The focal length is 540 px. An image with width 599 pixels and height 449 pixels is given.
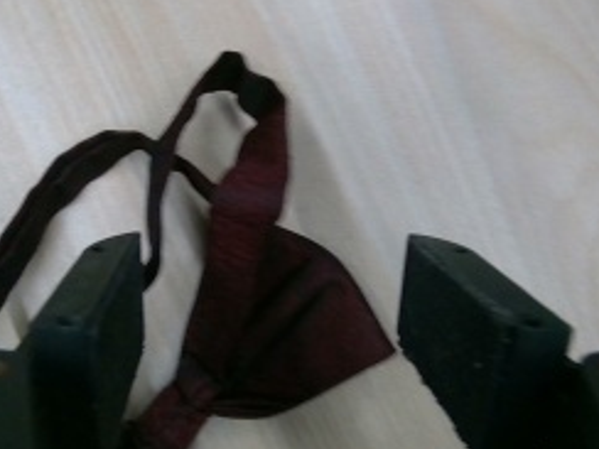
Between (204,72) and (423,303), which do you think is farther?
(204,72)

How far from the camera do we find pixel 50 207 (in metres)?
0.15

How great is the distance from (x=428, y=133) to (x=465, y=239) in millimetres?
33

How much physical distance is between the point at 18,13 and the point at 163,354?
0.11 m

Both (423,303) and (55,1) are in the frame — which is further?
(55,1)

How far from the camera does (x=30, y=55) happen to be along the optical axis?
0.15m

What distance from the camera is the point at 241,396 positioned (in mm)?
153

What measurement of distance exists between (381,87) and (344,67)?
13 mm

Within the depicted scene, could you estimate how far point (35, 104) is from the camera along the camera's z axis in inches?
6.09

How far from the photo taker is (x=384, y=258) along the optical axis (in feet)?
0.53

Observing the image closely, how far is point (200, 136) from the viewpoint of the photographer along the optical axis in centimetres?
15.9

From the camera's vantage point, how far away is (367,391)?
159 mm

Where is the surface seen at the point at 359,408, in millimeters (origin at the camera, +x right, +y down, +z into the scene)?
(17, 54, 159)

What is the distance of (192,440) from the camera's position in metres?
0.15

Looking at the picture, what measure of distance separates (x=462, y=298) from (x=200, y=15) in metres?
0.12

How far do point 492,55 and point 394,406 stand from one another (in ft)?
0.36

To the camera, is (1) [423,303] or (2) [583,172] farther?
(2) [583,172]

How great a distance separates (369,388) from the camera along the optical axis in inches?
6.28

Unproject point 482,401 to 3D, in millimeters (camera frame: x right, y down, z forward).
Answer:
(25, 25, 78)

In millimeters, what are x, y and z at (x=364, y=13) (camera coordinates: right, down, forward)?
(19, -64, 167)
